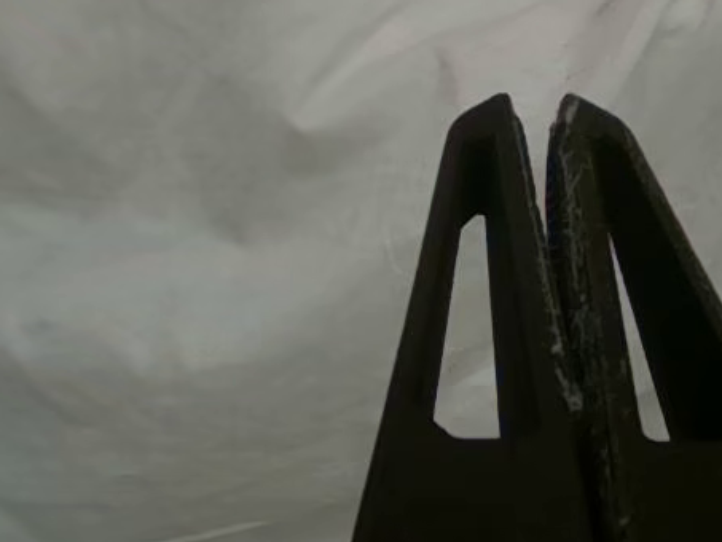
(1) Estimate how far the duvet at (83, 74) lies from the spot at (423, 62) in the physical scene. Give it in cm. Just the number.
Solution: 10.6
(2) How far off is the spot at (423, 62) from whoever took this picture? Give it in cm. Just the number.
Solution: 30.1
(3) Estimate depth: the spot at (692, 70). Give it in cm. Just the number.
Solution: 27.2
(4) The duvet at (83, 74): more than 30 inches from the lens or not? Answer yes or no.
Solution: no
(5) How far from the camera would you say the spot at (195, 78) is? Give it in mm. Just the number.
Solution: 317
